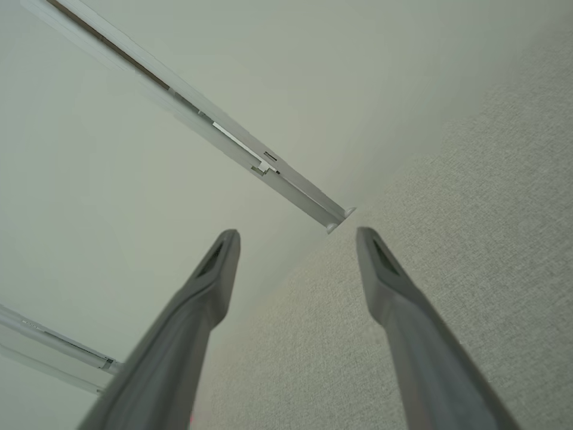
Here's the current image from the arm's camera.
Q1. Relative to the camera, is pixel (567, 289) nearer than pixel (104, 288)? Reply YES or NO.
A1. YES

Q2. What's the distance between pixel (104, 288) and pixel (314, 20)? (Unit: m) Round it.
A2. Roughly 0.98 m

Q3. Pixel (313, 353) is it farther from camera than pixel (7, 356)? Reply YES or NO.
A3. NO

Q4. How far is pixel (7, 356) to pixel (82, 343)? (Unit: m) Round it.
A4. Roughly 0.22 m

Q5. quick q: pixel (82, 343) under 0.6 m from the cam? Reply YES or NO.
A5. NO

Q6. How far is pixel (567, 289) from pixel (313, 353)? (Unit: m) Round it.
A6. Roughly 0.23 m

